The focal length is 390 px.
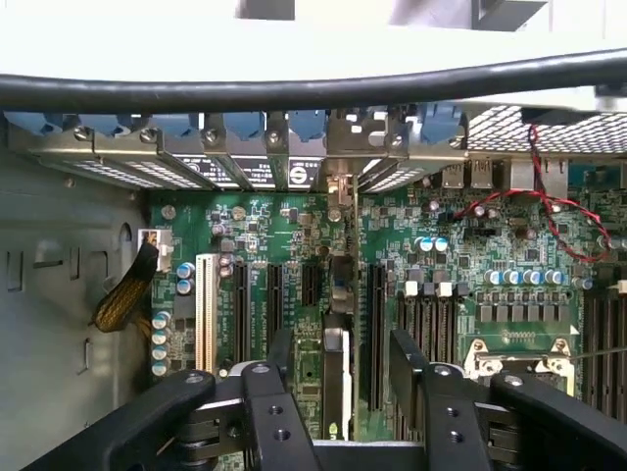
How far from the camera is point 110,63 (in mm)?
81

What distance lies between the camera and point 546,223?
0.247 meters

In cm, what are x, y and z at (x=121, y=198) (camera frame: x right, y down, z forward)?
(-10.4, -2.2, 20.8)

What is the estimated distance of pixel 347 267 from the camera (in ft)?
0.588

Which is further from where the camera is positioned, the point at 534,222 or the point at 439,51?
the point at 534,222

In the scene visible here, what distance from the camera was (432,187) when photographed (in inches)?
9.35

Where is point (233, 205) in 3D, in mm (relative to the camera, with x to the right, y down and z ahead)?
(-48, -21, 235)

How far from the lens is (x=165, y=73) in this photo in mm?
82

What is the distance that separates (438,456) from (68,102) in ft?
0.337

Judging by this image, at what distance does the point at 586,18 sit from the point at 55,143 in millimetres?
337

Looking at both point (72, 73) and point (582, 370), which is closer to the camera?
point (72, 73)

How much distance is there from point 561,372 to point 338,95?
249 millimetres

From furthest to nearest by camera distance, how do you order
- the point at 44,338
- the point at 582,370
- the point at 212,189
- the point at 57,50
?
the point at 582,370 → the point at 212,189 → the point at 44,338 → the point at 57,50

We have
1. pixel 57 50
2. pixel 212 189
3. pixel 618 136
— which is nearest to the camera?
pixel 57 50

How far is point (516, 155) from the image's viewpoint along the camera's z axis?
210 millimetres

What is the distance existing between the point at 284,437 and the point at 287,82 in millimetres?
74

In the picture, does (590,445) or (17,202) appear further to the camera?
(17,202)

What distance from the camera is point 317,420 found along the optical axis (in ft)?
0.778

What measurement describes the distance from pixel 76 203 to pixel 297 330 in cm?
13.7

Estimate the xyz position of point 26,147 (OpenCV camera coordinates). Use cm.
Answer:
(-9.0, -2.9, 12.0)

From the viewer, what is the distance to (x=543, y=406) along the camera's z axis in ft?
0.298

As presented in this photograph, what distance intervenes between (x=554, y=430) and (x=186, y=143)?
12.9cm

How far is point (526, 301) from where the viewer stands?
0.246 metres
